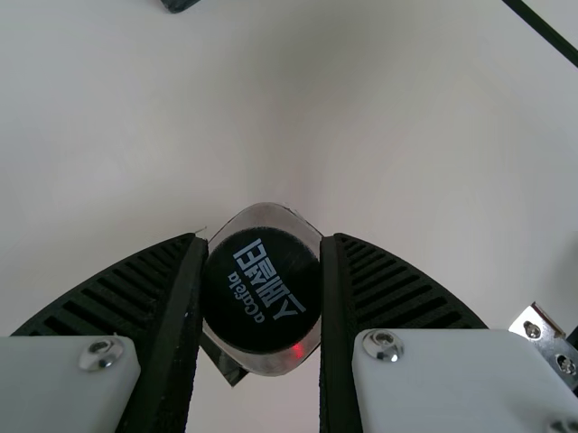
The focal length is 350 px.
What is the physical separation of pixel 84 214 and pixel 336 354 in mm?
288

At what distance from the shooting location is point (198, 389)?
10.78 inches

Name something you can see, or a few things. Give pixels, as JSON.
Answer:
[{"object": "coffee bottle", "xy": [271, 216]}]

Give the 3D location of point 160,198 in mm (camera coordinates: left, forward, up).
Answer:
(111, 303, 11)

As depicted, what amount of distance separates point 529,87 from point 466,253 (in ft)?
0.61

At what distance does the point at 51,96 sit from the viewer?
31.4 cm

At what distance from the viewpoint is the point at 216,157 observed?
31.3cm

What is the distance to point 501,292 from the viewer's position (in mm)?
307

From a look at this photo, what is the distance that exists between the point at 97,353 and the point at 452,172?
32.7 centimetres

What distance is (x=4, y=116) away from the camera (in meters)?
0.31

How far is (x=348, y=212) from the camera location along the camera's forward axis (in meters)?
0.31

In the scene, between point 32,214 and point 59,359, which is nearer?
point 59,359

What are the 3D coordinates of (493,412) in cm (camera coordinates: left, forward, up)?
(-3.3, 5.6, -3.2)

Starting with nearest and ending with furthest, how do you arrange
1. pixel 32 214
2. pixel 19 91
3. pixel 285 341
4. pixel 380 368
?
pixel 380 368, pixel 285 341, pixel 32 214, pixel 19 91

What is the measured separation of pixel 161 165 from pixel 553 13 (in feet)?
1.41

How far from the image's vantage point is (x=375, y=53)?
0.35 meters

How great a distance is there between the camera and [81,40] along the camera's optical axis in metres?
0.33

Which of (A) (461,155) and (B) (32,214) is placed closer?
(B) (32,214)
